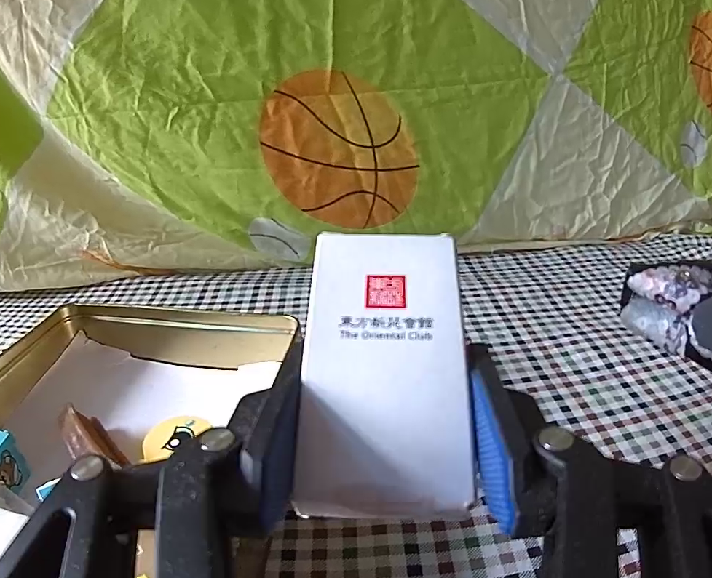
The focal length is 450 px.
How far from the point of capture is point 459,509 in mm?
91

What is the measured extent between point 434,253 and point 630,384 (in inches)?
9.12

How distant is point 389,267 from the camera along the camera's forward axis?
12.1 centimetres

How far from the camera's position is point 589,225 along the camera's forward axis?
1.579ft

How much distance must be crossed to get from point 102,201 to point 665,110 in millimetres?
678

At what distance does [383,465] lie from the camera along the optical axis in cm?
9.4

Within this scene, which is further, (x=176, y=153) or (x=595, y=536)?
(x=176, y=153)

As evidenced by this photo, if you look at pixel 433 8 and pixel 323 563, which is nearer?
pixel 323 563

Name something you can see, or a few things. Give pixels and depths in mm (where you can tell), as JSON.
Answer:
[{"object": "gold tin", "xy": [167, 320], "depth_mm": 294}, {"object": "geode", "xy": [670, 298], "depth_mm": 124}, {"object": "white box", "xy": [384, 369], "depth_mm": 105}, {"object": "basketball-print sheet", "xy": [327, 35], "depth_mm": 359}, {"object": "yellow disc", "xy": [175, 436]}]

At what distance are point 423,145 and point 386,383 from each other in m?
0.357

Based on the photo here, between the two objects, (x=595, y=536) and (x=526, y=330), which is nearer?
(x=595, y=536)

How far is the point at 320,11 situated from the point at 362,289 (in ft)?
1.128

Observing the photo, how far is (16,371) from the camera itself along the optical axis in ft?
0.744

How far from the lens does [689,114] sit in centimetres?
43.8

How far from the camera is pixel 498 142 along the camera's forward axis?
0.425 m

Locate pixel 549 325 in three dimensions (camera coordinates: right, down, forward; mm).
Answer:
(160, 33, 346)

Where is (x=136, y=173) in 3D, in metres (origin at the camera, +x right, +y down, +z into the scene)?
(-0.223, -0.110, 0.398)

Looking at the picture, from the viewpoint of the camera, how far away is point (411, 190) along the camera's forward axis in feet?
1.423
